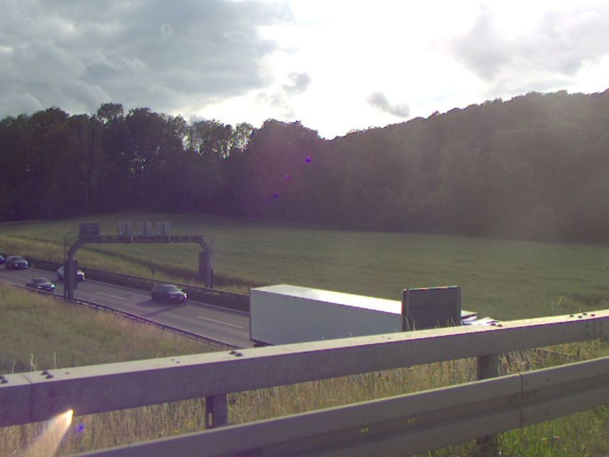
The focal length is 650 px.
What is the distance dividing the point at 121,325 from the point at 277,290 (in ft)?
32.5

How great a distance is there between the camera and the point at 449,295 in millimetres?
23479

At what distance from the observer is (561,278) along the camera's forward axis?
65.4 m

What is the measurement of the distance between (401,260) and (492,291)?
21.8 meters

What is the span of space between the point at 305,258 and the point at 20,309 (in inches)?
1680

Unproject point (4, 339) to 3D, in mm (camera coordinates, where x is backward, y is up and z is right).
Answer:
(-29898, -5110, -14365)

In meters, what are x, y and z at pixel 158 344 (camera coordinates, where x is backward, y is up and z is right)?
(-29.30, -5.11, -6.72)

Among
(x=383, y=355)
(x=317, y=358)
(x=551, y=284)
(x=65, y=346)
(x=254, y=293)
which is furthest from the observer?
(x=551, y=284)

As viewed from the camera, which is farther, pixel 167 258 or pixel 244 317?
pixel 167 258

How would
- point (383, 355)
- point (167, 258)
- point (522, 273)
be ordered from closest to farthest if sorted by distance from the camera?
point (383, 355) < point (522, 273) < point (167, 258)

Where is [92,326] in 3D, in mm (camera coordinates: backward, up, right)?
(-36037, -5357, -12110)

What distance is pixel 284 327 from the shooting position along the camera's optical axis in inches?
1414

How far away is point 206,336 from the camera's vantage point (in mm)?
33029

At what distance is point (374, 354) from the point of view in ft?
103

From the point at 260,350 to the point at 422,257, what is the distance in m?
52.1

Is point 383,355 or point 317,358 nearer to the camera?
point 383,355

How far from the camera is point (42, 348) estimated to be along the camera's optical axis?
89.8 ft

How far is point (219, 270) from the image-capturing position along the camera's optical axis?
6716cm

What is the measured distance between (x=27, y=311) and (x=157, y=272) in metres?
26.8

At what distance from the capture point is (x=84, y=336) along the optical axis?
31.3m

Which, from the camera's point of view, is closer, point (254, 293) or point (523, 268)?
point (254, 293)

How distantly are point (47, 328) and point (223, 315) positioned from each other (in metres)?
16.0

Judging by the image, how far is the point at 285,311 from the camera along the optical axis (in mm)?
35814
